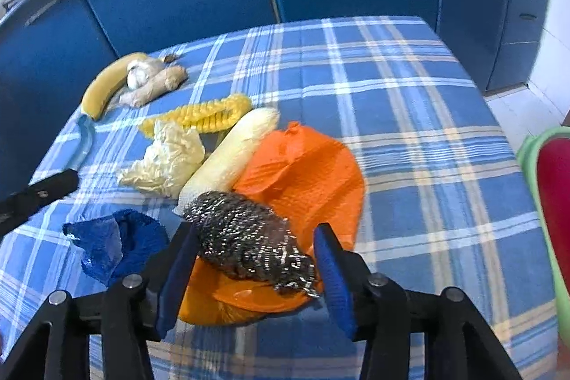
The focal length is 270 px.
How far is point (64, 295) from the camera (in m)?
0.061
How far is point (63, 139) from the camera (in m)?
0.324
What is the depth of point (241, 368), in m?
0.115
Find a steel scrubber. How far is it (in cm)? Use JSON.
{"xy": [251, 246], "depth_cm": 11.7}
